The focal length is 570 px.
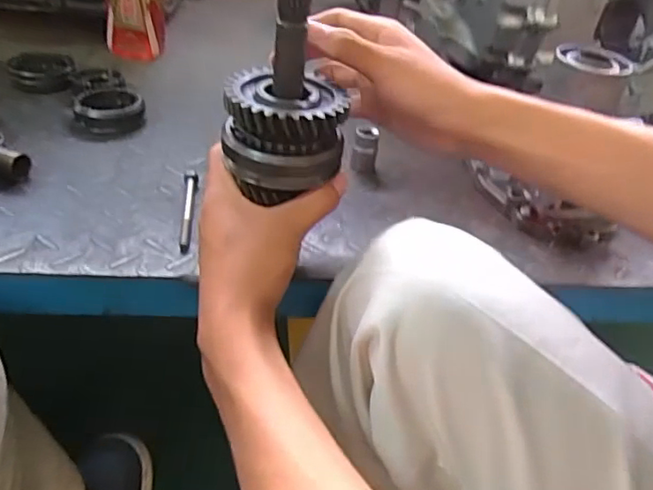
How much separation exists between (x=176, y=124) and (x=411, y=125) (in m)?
0.297

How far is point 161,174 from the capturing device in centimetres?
51.6

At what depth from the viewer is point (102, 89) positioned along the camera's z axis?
61.1 cm

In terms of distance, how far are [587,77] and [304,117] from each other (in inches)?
10.60

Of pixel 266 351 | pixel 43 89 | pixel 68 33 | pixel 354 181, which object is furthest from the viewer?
pixel 68 33

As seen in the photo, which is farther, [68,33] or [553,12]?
[68,33]

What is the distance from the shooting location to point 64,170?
0.509m

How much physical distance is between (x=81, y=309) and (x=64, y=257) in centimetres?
4.0

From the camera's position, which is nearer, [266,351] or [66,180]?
[266,351]

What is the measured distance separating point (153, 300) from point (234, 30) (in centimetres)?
61.4

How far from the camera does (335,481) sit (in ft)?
0.832

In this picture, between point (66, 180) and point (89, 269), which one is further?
point (66, 180)

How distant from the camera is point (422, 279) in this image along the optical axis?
31.7 cm

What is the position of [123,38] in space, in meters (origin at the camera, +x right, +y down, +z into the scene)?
(-0.262, -0.267, 0.737)

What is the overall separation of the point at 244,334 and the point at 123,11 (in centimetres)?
55.3

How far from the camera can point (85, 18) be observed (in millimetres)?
828

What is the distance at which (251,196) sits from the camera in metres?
0.374

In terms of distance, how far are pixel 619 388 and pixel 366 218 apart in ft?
0.795

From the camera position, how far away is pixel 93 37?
0.815 m

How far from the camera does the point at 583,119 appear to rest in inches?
14.80

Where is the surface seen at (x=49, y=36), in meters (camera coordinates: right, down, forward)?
(-0.384, -0.289, 0.792)

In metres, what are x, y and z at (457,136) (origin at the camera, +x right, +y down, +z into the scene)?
(0.091, -0.075, 0.395)

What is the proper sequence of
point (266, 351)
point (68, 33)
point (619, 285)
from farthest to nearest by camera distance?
point (68, 33) > point (619, 285) > point (266, 351)
